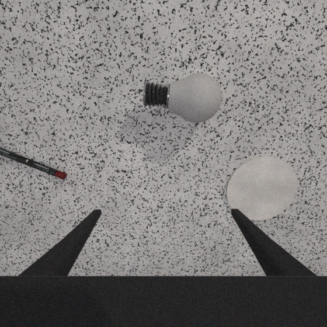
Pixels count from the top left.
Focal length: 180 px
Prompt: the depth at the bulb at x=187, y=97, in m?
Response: Its depth is about 0.176 meters.

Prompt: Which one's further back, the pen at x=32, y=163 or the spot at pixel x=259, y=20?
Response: The pen at x=32, y=163, I'd say.

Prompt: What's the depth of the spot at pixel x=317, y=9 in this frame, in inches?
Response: It's roughly 7.5 inches from the lens.

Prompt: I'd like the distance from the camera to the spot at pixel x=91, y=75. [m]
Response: Maybe 0.214 meters.

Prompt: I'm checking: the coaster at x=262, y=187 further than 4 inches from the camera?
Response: yep

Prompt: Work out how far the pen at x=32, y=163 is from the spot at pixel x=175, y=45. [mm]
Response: I'd say 226 millimeters.

